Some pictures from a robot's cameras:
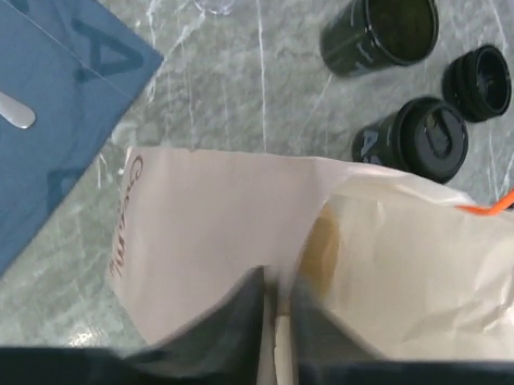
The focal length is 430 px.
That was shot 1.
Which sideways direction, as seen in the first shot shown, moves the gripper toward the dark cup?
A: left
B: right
B
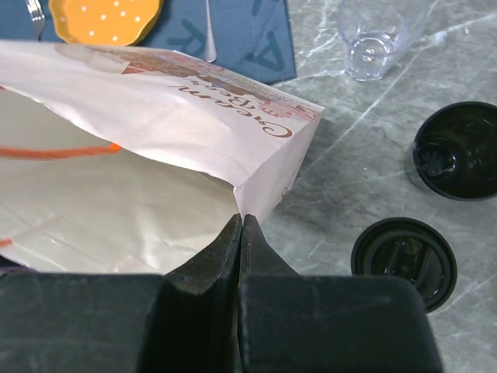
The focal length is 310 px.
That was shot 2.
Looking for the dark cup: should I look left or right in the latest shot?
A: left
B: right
B
